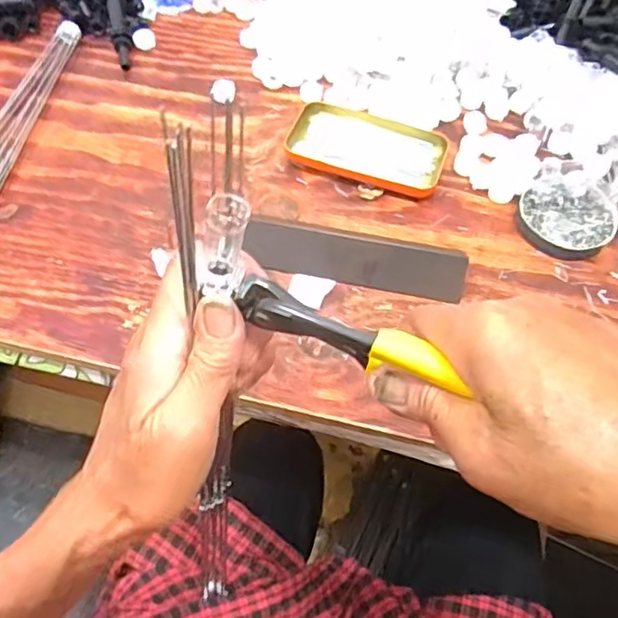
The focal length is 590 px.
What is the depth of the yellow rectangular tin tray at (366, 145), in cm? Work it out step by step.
Opposite edges: (291, 128), (443, 170)
Physical size ≈ 15.0 cm
Apparent size = √((443 - 291)² + (170 - 128)²) = 158 px
Distance from the camera = focal length × physical size / apparent size = 590 × 15.0 / 158 = 56.0 cm
